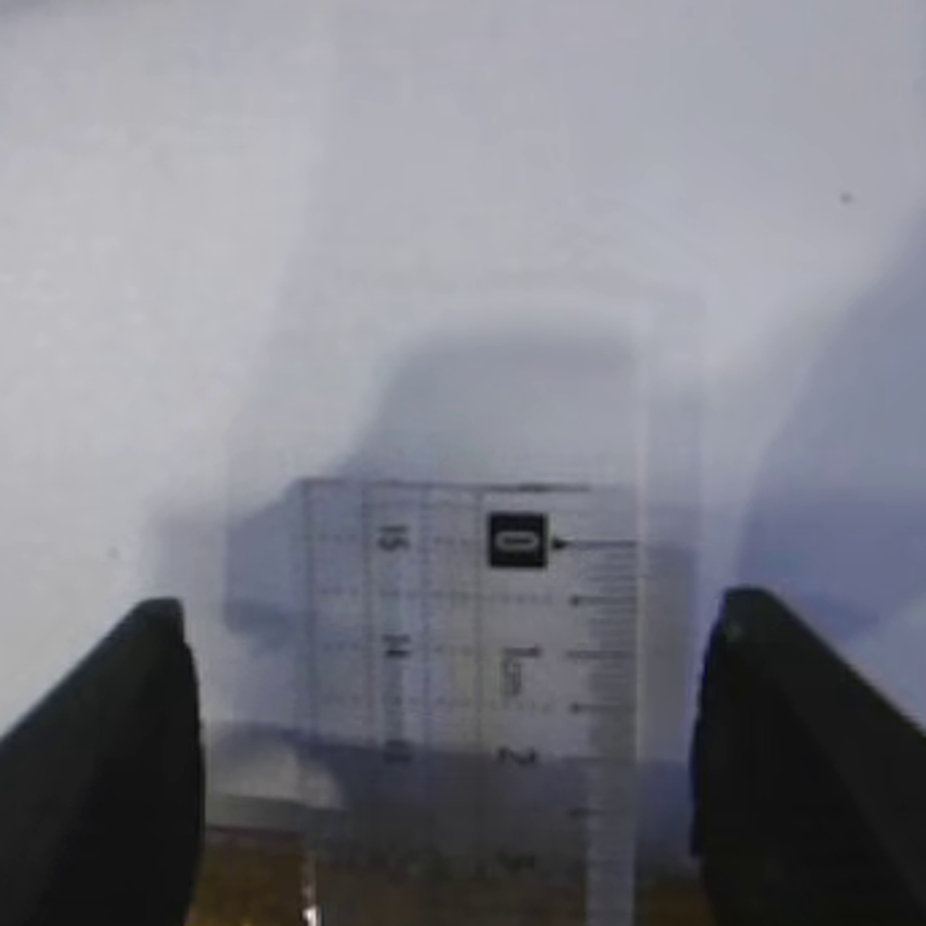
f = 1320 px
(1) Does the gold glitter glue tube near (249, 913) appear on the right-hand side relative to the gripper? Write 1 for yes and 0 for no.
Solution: 0
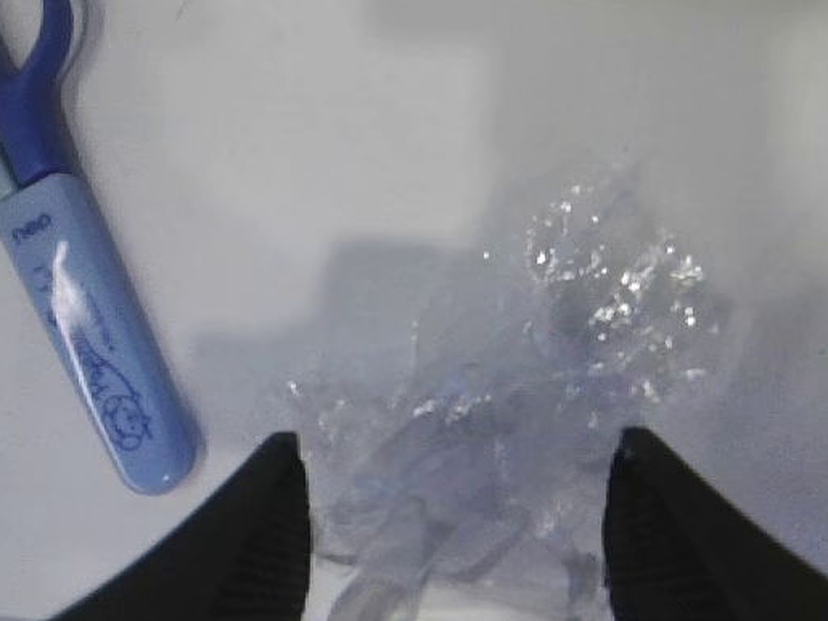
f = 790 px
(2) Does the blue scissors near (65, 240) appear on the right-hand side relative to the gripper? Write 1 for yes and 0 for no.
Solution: 0
